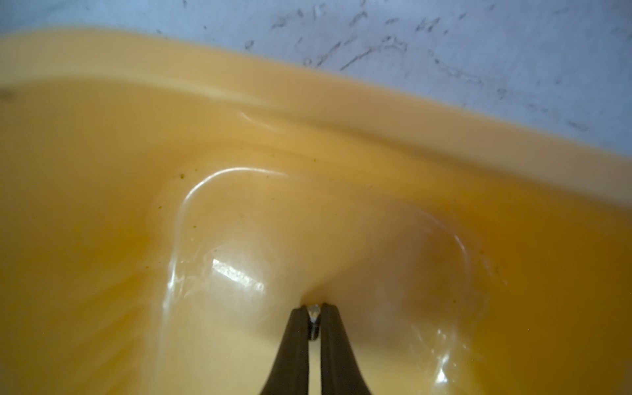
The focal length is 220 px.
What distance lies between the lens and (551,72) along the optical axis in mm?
87

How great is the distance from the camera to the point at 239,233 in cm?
9.5

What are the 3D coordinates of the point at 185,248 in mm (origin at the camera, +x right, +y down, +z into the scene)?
(-55, 22, 97)

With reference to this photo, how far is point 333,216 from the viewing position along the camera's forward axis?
93 mm

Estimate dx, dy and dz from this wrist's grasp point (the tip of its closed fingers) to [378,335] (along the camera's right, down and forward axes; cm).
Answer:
(2.9, 0.9, 0.6)

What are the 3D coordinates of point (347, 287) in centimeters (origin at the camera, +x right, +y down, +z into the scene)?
(1.6, 3.8, 9.8)

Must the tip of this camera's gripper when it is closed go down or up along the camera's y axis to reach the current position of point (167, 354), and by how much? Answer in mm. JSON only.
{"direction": "down", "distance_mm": 20}

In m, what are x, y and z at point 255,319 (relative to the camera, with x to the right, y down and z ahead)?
(-0.026, 0.053, 0.101)

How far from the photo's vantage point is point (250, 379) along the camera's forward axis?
0.10 meters

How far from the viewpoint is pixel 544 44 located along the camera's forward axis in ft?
0.28

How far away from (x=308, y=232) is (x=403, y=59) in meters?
0.07

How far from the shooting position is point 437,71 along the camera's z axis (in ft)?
0.29

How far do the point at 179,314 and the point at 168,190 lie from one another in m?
0.06

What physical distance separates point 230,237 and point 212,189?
21 mm

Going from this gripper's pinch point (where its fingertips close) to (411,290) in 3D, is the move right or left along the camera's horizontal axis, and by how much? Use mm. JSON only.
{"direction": "right", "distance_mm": 43}

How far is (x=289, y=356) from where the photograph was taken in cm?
6.7

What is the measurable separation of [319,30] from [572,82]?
0.10 m

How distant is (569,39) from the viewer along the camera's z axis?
85 millimetres

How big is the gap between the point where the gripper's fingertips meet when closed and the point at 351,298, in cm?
1.9

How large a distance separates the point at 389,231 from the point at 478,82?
0.215 feet

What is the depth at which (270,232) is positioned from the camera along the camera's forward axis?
9.5 centimetres
